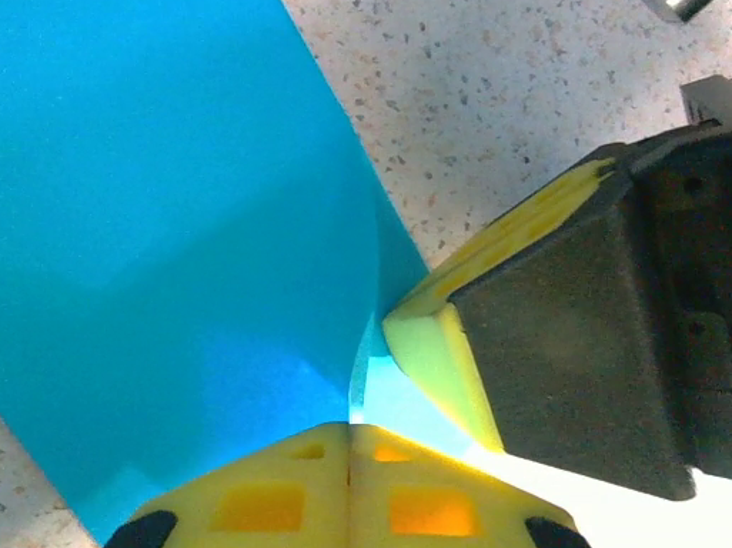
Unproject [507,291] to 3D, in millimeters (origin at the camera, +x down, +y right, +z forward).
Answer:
(3, 25, 102)

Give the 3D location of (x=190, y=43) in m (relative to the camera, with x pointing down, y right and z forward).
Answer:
(-0.052, -0.040, 0.122)

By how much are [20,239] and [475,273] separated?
0.300 ft

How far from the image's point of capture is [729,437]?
10.1cm

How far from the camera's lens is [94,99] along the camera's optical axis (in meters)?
0.113

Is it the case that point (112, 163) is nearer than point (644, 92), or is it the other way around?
point (112, 163)

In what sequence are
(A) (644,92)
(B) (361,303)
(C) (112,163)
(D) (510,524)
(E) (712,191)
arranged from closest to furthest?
(D) (510,524) → (E) (712,191) → (C) (112,163) → (B) (361,303) → (A) (644,92)

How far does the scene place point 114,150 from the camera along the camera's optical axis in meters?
0.115

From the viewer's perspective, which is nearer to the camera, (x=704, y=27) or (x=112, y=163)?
(x=112, y=163)

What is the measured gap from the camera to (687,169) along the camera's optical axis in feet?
0.288

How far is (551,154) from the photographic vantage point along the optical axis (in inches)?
6.76

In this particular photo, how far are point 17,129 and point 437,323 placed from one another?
93mm

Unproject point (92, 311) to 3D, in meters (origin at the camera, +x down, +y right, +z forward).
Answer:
(0.008, -0.057, 0.114)

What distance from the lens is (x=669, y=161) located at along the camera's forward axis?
0.089 m

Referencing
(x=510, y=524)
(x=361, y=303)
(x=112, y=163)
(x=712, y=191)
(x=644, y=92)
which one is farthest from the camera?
(x=644, y=92)

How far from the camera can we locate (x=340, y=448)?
81mm

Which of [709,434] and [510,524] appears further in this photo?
[709,434]

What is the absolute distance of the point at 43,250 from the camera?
109 mm

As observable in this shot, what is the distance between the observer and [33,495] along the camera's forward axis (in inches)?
4.31

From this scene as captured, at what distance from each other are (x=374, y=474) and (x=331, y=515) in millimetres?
11

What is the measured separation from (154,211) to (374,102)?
6.3 centimetres

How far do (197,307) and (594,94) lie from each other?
0.141 m
